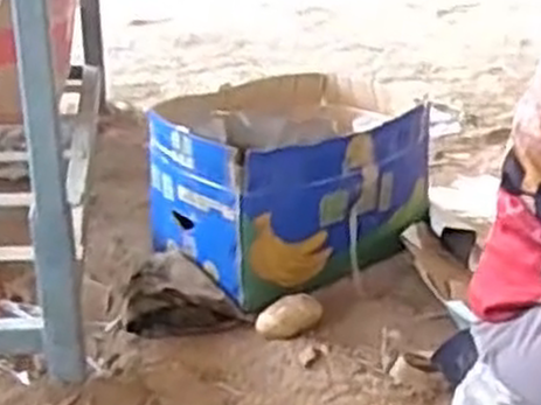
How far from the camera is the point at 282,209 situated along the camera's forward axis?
4.817 ft

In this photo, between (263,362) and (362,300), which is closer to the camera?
(263,362)

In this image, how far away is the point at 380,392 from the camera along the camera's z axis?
1343mm

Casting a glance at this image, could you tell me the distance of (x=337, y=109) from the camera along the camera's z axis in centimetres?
183.9

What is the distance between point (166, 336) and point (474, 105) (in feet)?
4.651

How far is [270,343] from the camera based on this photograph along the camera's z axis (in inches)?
57.31

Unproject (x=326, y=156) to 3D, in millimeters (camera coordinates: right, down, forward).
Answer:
(88, -71, 1479)

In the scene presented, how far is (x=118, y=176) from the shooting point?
6.763ft

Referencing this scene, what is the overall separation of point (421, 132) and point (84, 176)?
0.634m

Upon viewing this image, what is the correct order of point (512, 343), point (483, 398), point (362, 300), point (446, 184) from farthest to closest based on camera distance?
point (446, 184)
point (362, 300)
point (483, 398)
point (512, 343)

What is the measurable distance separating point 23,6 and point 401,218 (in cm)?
83.4

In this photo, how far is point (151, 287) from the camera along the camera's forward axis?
1.493 meters

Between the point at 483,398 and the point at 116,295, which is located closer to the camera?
the point at 483,398

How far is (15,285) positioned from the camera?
1.605 metres

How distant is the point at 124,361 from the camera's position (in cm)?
139.1

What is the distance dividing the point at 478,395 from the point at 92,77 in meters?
1.462

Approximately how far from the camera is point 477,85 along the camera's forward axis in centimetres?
273.8

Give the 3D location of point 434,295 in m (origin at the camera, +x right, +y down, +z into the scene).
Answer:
(0.270, 0.155, 1.548)

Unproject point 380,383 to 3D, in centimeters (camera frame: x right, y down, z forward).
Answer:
(16.1, 26.5, 136.3)

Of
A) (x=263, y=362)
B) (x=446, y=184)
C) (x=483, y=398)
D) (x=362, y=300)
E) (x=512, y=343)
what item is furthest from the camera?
(x=446, y=184)

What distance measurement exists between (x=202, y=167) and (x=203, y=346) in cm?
28.1

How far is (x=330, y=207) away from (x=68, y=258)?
1.558ft
